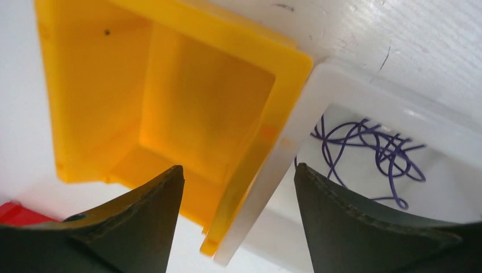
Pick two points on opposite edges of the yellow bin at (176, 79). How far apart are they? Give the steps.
Actual size ≈ 12.2 cm
Edges: (41, 40), (266, 155)
Size in the image = √((266 - 41)² + (155 - 40)²) = 253 px
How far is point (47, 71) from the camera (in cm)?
12.7
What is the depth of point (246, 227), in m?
0.138
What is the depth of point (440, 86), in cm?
14.5
